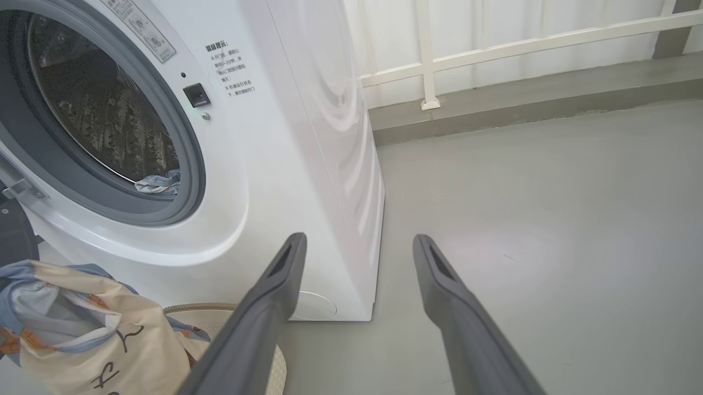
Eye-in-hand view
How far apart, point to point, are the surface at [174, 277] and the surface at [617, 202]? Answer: about 88.9 centimetres
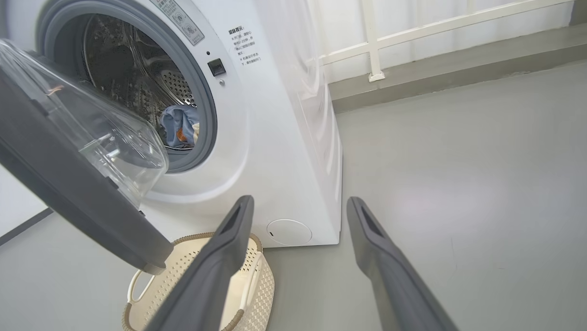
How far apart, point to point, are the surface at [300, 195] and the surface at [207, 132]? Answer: about 20.1 centimetres
